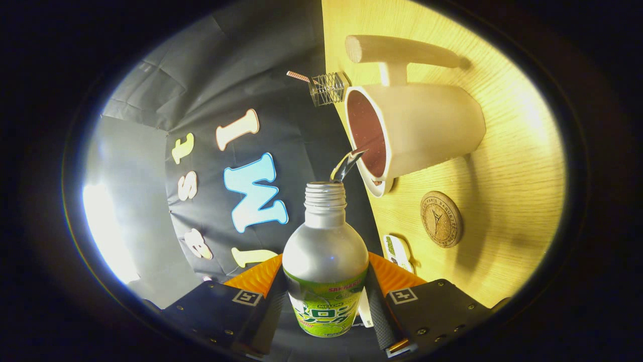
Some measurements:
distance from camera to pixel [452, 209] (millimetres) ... 157
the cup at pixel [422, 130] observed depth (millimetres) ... 79
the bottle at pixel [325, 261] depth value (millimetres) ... 91
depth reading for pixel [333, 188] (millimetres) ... 105
